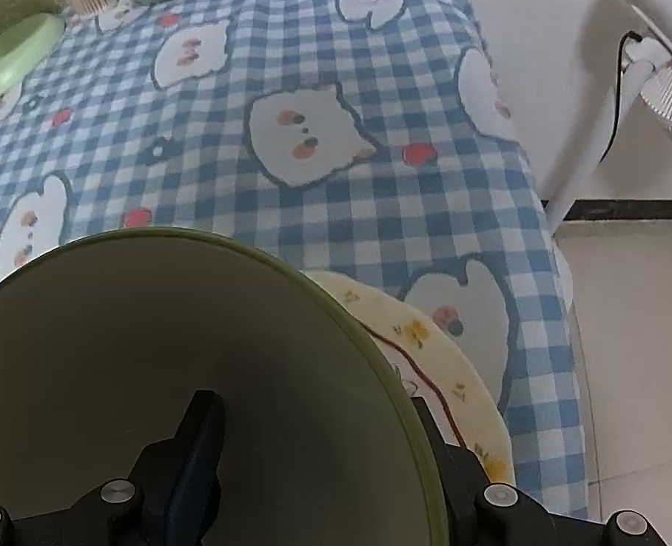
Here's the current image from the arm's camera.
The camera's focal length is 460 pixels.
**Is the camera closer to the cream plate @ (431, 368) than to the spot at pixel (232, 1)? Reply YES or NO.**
YES

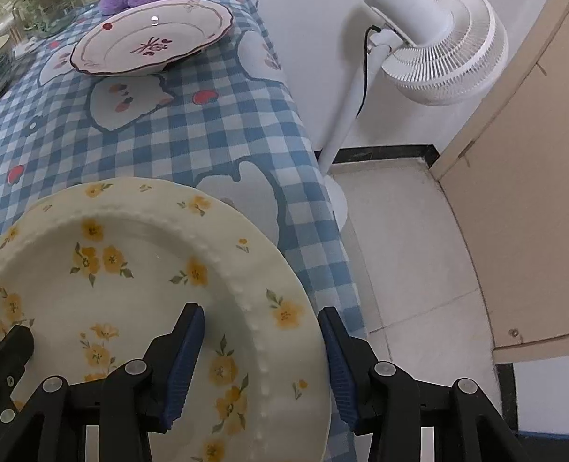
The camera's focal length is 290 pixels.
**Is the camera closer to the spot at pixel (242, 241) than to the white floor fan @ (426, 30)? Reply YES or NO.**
YES

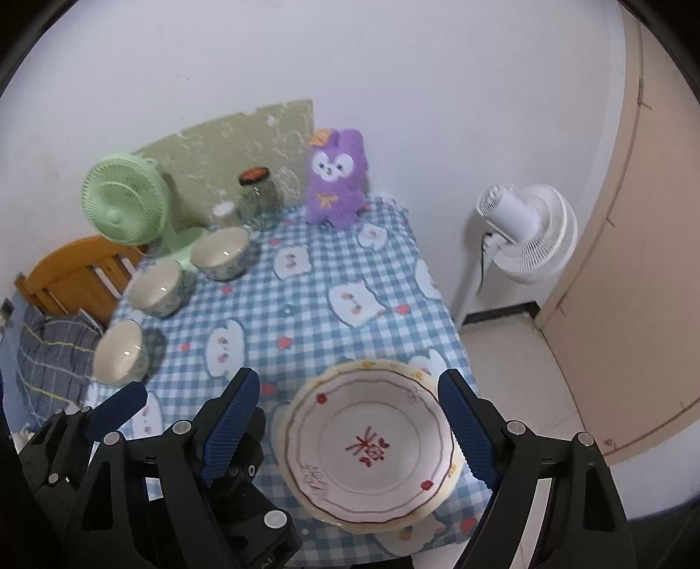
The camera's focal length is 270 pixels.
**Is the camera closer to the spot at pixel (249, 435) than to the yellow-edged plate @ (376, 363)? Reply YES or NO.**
YES

